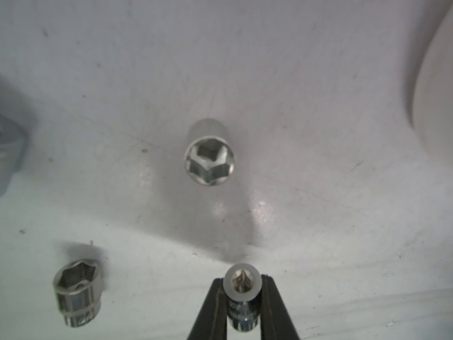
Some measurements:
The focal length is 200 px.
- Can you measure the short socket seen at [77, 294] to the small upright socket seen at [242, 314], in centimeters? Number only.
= 6.8
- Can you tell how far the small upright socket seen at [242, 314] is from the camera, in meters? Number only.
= 0.079
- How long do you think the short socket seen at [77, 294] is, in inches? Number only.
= 1.1
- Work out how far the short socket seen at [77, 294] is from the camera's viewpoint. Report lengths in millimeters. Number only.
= 80
